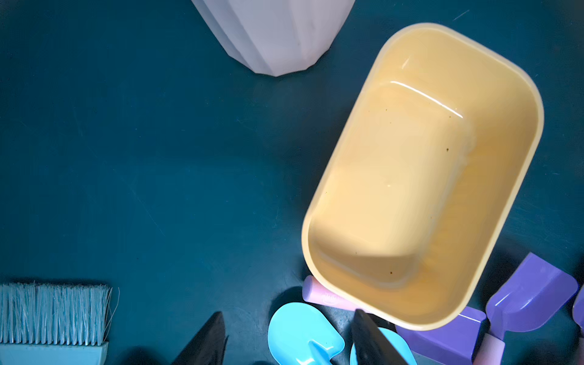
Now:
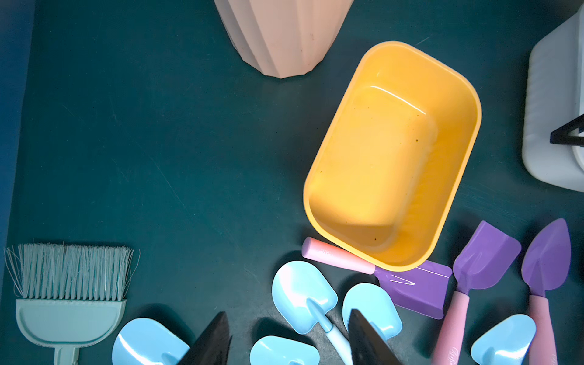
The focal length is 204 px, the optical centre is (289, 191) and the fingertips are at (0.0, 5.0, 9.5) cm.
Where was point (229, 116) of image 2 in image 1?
[214, 127]
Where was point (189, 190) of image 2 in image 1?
[171, 218]
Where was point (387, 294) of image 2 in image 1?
[404, 340]
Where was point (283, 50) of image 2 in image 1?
[276, 46]
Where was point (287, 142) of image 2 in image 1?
[285, 157]
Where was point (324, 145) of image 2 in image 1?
[332, 162]
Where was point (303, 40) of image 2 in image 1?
[301, 32]
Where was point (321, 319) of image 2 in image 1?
[325, 364]
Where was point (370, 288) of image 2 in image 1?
[384, 333]
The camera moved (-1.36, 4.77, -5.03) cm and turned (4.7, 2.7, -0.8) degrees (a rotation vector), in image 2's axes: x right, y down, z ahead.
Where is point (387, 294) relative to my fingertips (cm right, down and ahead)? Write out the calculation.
In image 1: (404, 340)
Lens distortion: small
Corrected for the turn = (404, 340) rotated by (-4.7, -2.7, 0.8) degrees = (396, 365)
Shift in y = 365 - 294 = 71 px
Pixels from centre = 365 - 191 = 174 px
Depth = (focal length * move down - pixels from centre * move ahead) / shift = (204 * 4.77 - 174 * (-5.03)) / 71 = (973.08 - (-875.22)) / 71 = 1848.3 / 71 = 26.0 cm
Right of the camera ≈ 12.6 cm
Down from the camera ≈ 12.3 cm
Offset = (right, down, depth) - fingertips = (12.6, 12.3, 26.0) - (0.0, 5.0, 9.5) = (12.6, 7.3, 16.5) cm
Would the fingertips close on that exact spot? no
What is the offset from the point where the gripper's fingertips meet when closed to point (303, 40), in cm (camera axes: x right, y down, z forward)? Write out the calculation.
In image 1: (301, 32)
Lens distortion: small, but non-square pixels can throw off triangulation
Estimated depth ≈ 22.3 cm
Right of the camera ≈ 1.6 cm
Down from the camera ≈ -15.4 cm
Offset = (right, down, depth) - fingertips = (1.6, -15.4, 22.3) - (0.0, 5.0, 9.5) = (1.6, -20.4, 12.8) cm
Would the fingertips close on that exact spot? no
